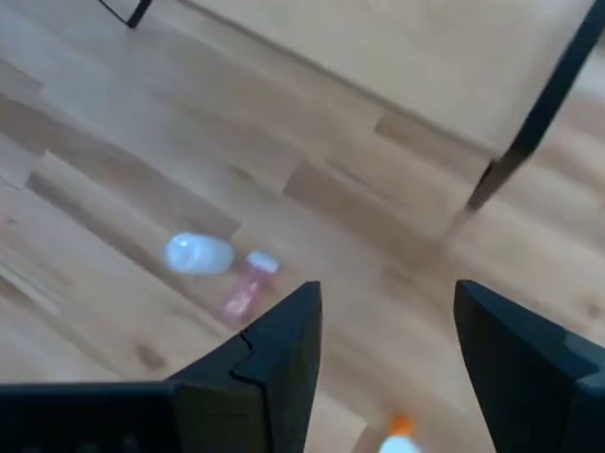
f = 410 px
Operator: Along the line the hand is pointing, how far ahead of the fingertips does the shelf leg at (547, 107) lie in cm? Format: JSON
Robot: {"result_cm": 9.6}
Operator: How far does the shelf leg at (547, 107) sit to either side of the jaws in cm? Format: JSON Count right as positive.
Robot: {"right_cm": 7.6}
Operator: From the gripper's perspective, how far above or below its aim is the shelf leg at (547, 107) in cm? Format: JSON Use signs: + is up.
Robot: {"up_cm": 4.2}
